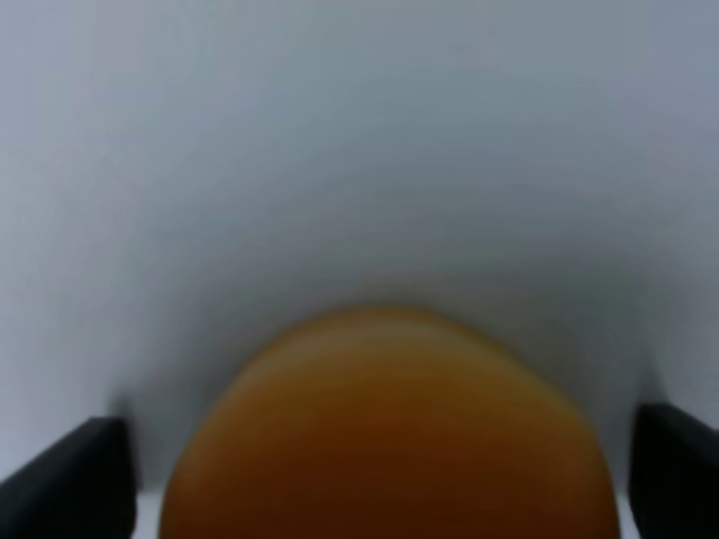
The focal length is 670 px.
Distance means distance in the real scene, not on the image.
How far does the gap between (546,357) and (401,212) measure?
3.7 centimetres

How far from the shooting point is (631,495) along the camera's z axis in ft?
0.395

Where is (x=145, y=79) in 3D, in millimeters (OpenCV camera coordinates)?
(-34, -31, 109)

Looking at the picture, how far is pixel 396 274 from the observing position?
4.62 inches

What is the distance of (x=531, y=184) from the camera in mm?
112

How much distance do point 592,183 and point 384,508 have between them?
61mm

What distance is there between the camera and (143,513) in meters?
0.133

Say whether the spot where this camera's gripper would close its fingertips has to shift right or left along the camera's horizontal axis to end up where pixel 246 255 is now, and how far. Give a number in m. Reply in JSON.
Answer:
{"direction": "left", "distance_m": 0.024}

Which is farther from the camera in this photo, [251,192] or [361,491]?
[251,192]

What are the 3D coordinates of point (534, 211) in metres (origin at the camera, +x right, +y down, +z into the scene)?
(0.029, -0.010, 0.113)

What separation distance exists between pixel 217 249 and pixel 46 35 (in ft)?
0.140

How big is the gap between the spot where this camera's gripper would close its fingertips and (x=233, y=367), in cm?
3.1

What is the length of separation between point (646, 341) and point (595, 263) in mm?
17

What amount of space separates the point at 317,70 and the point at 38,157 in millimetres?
49

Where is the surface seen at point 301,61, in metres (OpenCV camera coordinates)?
(-0.009, -0.034, 0.107)

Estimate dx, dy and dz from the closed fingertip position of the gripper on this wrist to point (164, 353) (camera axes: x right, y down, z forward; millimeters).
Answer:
(-40, -16, 4)

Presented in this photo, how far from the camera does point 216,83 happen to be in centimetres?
10.9

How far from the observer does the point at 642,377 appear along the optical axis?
12.2 cm

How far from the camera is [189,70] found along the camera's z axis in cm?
10.9

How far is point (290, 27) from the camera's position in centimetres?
10.6

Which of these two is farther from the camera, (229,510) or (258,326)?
(258,326)

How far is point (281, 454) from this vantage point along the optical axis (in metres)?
0.093

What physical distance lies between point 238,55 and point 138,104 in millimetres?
18
